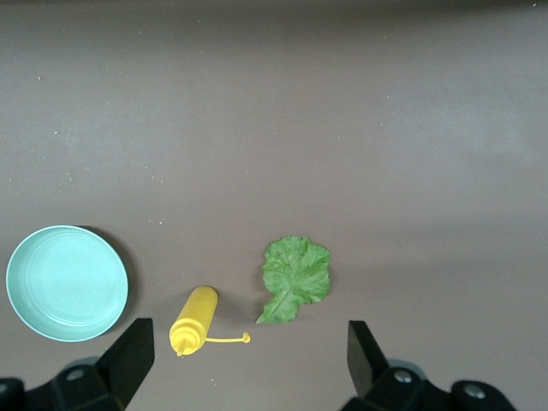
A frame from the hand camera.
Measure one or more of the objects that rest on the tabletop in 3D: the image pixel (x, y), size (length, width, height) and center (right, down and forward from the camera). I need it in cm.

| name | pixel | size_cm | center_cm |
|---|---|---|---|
| yellow squeeze bottle | [189, 330] | [10.0, 3.7, 16.1] | [-8.4, 16.5, 49.3] |
| green leaf | [295, 268] | [15.0, 11.0, 1.9] | [3.6, 12.9, 56.0] |
| turquoise plate | [67, 283] | [19.6, 19.0, 2.0] | [-34.8, 13.3, 56.0] |

